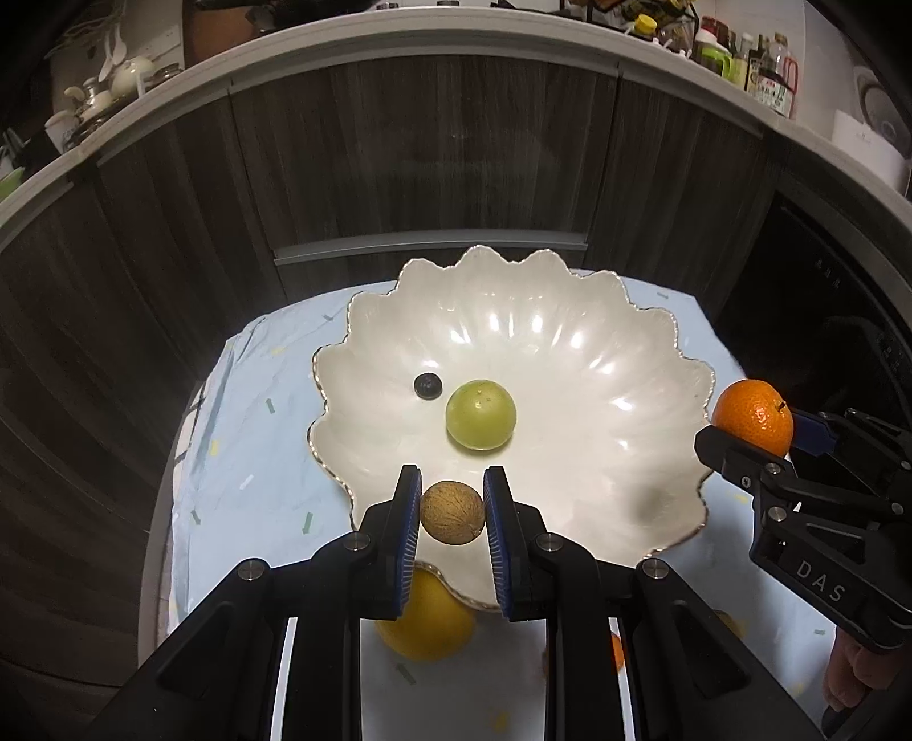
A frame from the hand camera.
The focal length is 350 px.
In the OpenGL convention, where the camera looks down the negative z axis, which object has the more negative z value, the green fruit located at x=480, y=416 or the yellow fruit located at x=425, y=627?
the green fruit
To drag a selection box from the center of the green fruit located at x=480, y=416 to the center of the yellow fruit located at x=425, y=627 in top-origin pixel coordinates, would the y displacement be positive or negative?
positive
If the robot collected items in top-down order as shown in the photo, which of the brown nut located at x=452, y=512 or the yellow fruit located at x=425, y=627 would be collected later?
the yellow fruit
If the yellow fruit located at x=425, y=627 were perfectly sharp in this shot, would any blur on the green fruit located at x=480, y=416 come from it being behind the focus or in front of the focus?
behind the focus
